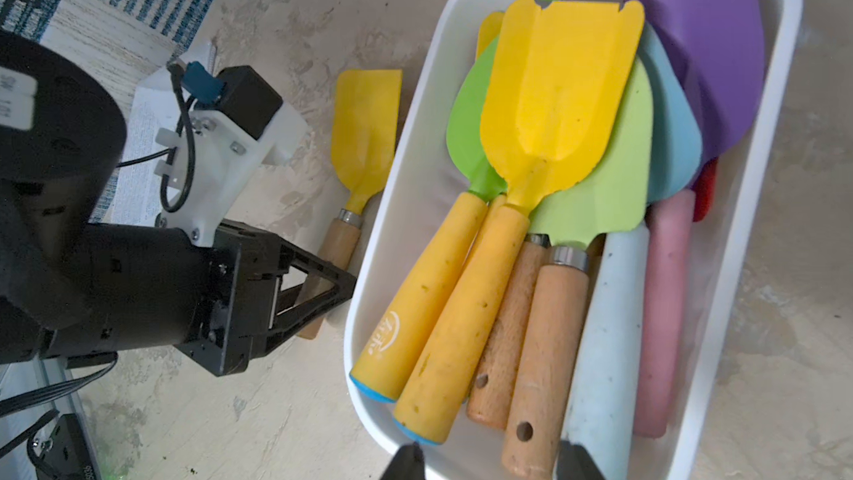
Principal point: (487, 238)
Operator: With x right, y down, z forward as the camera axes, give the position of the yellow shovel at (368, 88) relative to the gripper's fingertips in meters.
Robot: (-0.089, -0.154, 0.220)
